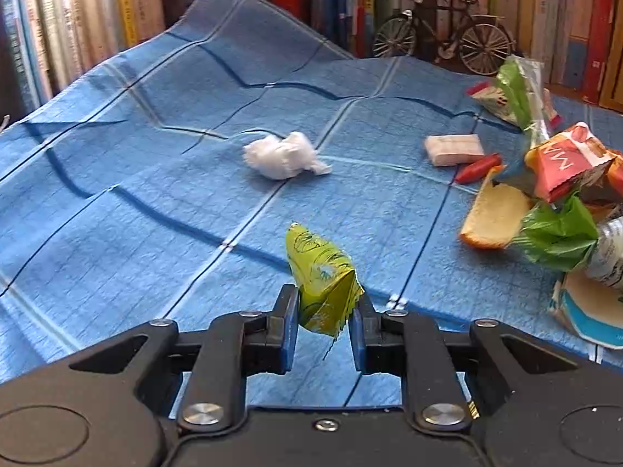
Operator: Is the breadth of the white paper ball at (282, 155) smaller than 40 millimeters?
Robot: Yes.
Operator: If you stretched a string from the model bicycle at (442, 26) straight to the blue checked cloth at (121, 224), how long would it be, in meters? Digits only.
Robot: 0.400
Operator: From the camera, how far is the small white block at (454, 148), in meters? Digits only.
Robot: 0.284
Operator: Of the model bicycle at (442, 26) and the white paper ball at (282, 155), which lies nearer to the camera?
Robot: white paper ball
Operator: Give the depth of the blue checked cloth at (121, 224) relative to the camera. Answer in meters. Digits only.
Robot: 0.250
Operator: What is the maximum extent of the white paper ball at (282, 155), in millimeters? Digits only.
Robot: 53
